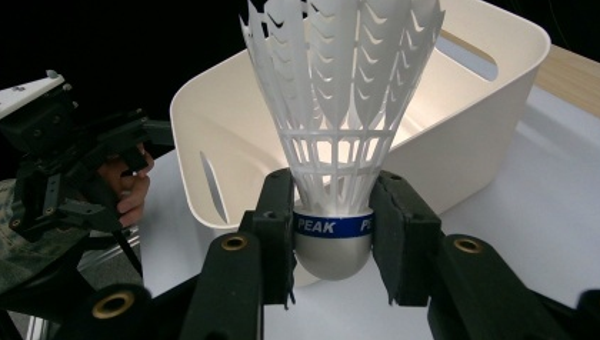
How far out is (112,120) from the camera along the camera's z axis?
300mm

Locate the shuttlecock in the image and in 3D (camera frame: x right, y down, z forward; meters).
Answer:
(333,127), at (0.008, -0.010, 0.071)

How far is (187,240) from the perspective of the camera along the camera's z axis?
366mm

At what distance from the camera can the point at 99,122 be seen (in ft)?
0.979

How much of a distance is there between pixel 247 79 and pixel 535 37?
0.771 feet

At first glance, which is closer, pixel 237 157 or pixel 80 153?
pixel 80 153

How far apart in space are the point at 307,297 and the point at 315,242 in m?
0.229

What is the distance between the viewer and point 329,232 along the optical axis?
81mm

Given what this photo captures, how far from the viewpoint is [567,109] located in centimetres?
32.4

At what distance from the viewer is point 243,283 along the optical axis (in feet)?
0.181

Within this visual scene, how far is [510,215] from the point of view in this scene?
0.279m

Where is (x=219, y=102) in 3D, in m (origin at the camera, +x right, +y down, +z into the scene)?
(-0.081, -0.068, 0.312)

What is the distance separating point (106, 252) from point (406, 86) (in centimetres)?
157.0

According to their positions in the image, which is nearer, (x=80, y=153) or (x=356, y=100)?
(x=356, y=100)

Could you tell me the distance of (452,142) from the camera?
20.2 centimetres

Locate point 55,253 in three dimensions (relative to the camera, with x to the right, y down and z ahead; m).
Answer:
(-0.250, 0.085, 0.316)

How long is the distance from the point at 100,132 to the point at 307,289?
0.806ft

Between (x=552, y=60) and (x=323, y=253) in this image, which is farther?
(x=552, y=60)
